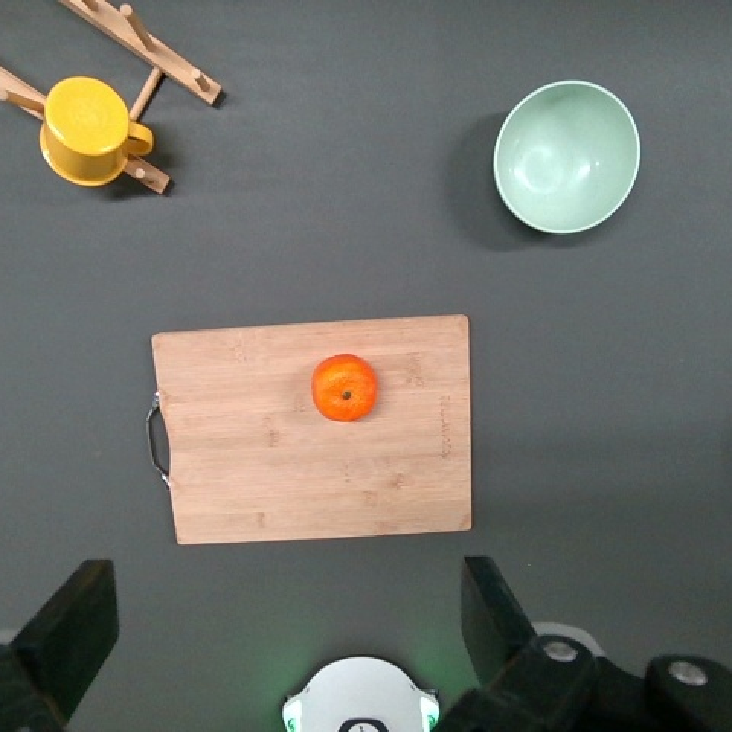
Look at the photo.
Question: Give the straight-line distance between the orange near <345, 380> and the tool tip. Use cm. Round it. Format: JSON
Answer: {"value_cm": 41}

